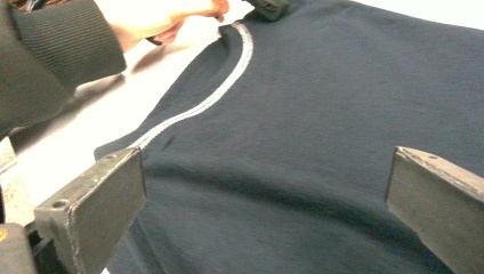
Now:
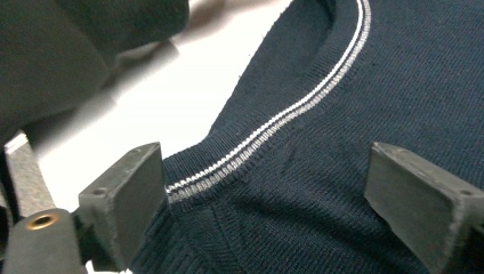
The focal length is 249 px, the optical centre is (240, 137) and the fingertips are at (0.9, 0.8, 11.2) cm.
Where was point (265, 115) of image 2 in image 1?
[165, 119]
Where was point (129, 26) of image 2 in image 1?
[82, 68]
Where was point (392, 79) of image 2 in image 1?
[253, 96]
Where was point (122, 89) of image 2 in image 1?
[84, 107]
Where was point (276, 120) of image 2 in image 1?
[169, 122]
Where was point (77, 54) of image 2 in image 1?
[46, 86]
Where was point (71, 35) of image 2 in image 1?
[42, 75]
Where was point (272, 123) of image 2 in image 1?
[165, 124]
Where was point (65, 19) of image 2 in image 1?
[39, 65]
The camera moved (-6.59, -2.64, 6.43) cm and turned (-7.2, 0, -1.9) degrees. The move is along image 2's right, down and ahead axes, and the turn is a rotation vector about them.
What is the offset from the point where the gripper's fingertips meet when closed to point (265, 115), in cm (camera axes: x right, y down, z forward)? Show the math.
Same point in image 1: (165, 119)
Lens distortion: small
Corrected for the turn = (165, 119) rotated by (7.2, 0, 1.9) degrees = (165, 85)
Parallax in x = 165 − 265 = -100 px
Pixels from centre = 165 − 240 = -75 px
Depth = (focal length × move right − pixels from centre × move ahead) ÷ parallax = (249 × (-6.59) − (-75) × 6.43) ÷ (-100) = (-1640.91 − (-482.25)) ÷ (-100) = -1158.66 ÷ (-100) = 11.6 cm
Right of the camera = (x − centre x) × depth ÷ focal length = (265 − 240) × 11.6 ÷ 249 = 1.2 cm
Down from the camera = (y − centre y) × depth ÷ focal length = (115 − 137) × 11.6 ÷ 249 = -1.0 cm
From the fingertips = (right, down, depth) − fingertips = (1.2, -1.0, 11.6) − (0.9, 0.8, 11.2) = (0.3, -1.8, 0.4) cm
If I closed now, would that point be between the fingertips? maybe
